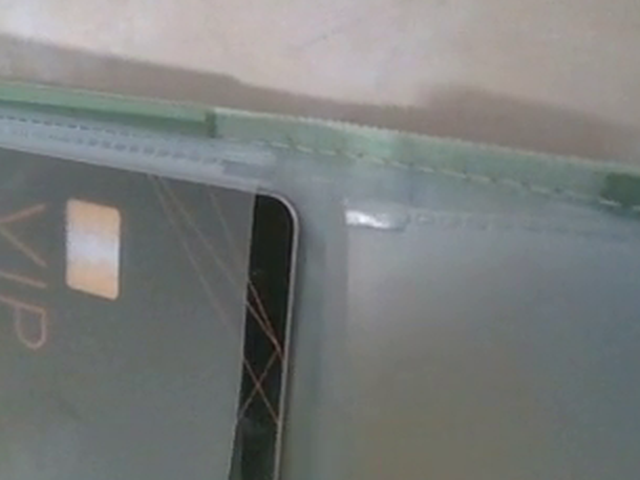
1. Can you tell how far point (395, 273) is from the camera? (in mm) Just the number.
86
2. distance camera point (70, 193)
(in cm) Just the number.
10.7
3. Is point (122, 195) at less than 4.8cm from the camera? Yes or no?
no
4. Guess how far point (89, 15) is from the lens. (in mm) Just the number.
108
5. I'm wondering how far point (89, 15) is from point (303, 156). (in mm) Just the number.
38
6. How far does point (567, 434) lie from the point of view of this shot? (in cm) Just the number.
7.8
